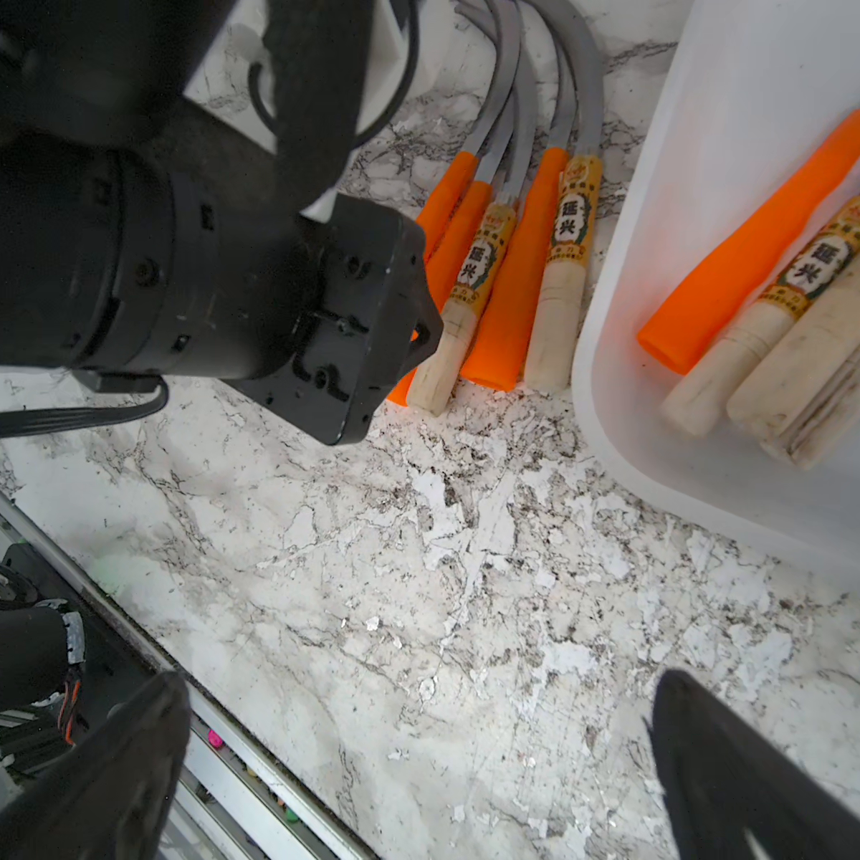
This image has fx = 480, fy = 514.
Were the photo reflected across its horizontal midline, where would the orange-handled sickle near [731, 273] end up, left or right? right
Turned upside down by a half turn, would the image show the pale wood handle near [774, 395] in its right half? no
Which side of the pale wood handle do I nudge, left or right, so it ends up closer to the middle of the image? right
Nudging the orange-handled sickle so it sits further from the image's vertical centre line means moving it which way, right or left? right
